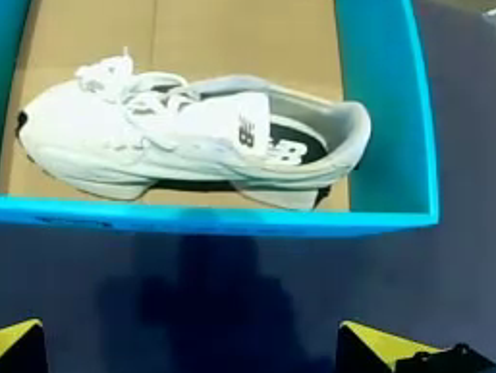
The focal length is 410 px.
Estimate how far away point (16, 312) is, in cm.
35.0
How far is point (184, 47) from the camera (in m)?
0.408
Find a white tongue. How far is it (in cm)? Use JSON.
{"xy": [236, 116], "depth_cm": 29.2}
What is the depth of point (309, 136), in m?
0.361
